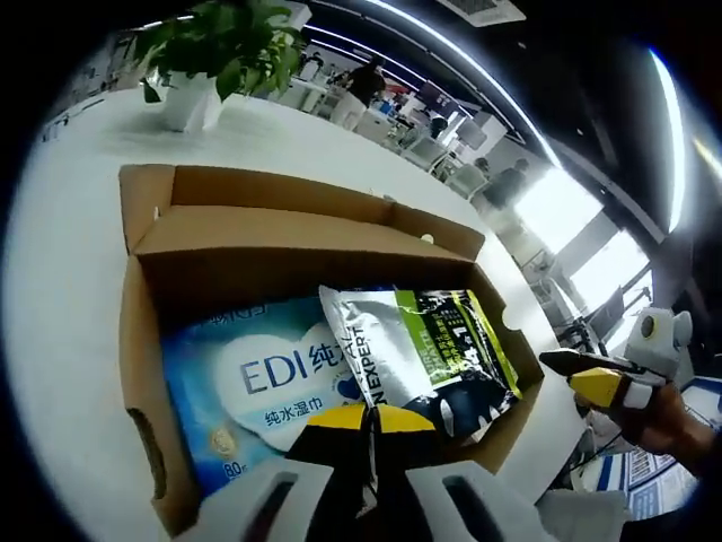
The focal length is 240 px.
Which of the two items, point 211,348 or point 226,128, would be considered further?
point 226,128

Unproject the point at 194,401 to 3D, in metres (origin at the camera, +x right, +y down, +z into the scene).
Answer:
(-0.090, 0.054, 0.086)

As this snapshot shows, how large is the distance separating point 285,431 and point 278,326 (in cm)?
6.1

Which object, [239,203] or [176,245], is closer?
[176,245]

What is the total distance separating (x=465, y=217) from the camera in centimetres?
80.5

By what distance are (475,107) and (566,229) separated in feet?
11.630

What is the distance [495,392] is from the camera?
0.151 meters

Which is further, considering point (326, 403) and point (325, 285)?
point (325, 285)

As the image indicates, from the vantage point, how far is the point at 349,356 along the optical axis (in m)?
0.132

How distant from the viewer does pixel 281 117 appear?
20.97 inches

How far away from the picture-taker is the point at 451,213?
0.712 metres

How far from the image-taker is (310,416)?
0.113m

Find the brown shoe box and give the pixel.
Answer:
(141, 339)

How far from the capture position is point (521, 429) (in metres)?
0.121

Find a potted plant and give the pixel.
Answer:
(220, 44)

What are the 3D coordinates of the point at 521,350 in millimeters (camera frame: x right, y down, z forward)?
(156, 59, 208)

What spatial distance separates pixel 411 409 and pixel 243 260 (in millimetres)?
117

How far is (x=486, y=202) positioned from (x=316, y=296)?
11.172 feet

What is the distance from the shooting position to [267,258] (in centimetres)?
11.1
